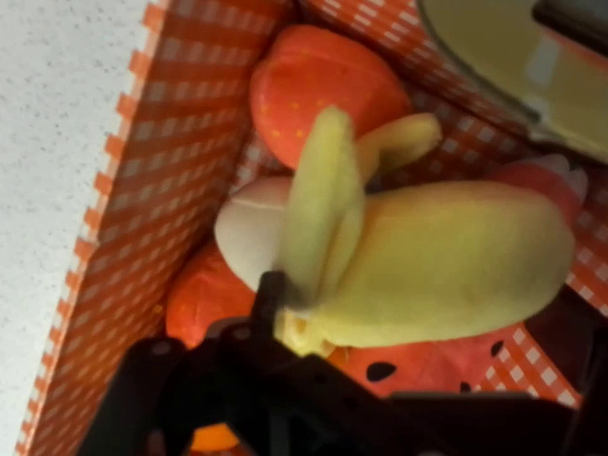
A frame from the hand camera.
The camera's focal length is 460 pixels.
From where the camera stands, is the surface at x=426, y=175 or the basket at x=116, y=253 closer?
The basket at x=116, y=253
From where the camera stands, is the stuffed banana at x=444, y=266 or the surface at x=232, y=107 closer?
The stuffed banana at x=444, y=266
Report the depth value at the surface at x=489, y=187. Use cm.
13.6 centimetres
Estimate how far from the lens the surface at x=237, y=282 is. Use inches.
7.5 inches
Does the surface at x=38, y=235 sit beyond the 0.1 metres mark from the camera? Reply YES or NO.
YES
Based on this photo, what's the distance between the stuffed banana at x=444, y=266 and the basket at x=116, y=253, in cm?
9.6 centimetres
